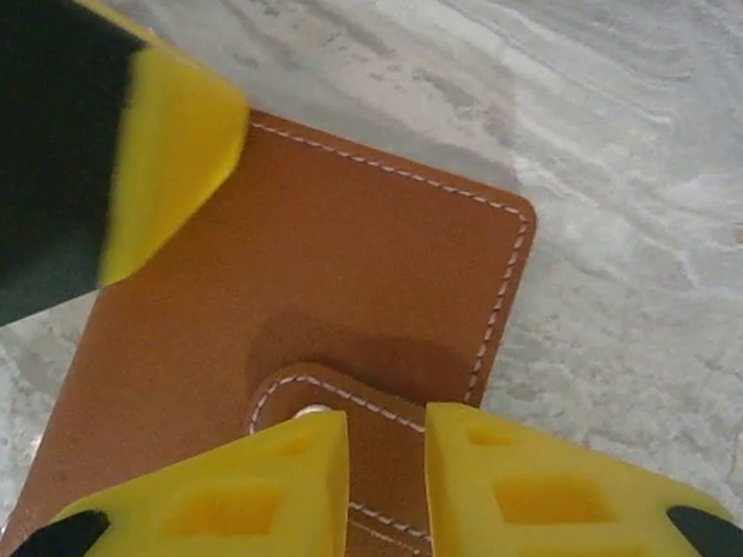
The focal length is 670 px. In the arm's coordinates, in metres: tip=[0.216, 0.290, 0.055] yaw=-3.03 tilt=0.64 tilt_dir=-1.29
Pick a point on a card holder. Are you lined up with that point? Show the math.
Card holder: pixel (344, 273)
Where the gripper would land if lowered vertically: (406, 409)
Gap right in the image ≈ -0.011 m
Gap up in the image ≈ 0.025 m
Image right, in the arm's axes = (cos(yaw), sin(yaw)) = (cos(-3.03), sin(-3.03)) = (-0.994, -0.111)
Image up, in the arm's axes = (-sin(yaw), cos(yaw)) = (0.111, -0.994)
Move = gap right × image right + gap up × image up = -0.011 × (-0.994, -0.111) + 0.025 × (0.111, -0.994) = (0.014, -0.024) m
Target = tip + move = (0.216, 0.290) + (0.014, -0.024) = (0.230, 0.266) m
Distance to move = √(0.014² + (-0.024)²) = 0.028 m
Lined up (within 0.02 m)? 0.028 ≥ 0.02, so no
